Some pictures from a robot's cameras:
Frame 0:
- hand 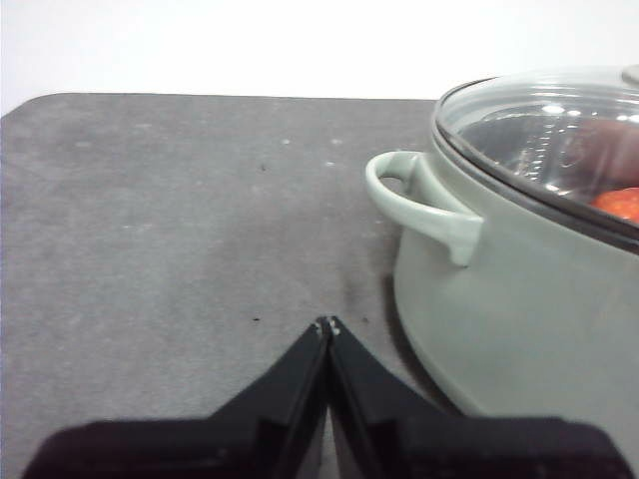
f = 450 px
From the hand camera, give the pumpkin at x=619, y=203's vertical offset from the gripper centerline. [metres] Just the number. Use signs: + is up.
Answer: +0.005
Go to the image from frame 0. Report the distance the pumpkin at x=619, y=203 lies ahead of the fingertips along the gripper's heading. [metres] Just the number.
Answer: 0.120
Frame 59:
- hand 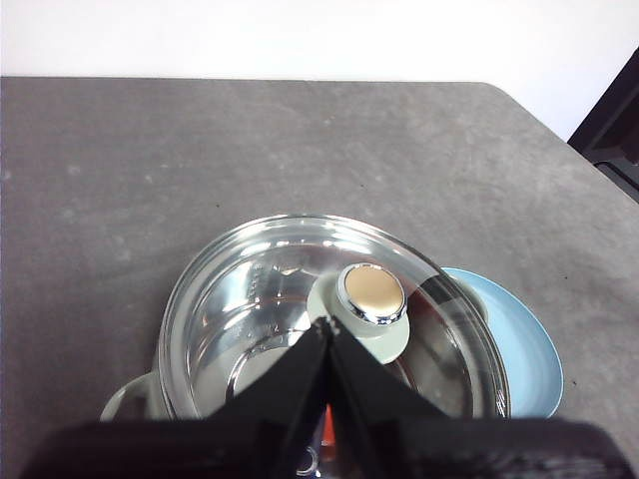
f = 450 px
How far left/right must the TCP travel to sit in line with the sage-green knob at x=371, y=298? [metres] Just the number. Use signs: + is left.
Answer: -0.027
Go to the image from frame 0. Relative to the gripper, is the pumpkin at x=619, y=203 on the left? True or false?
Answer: False
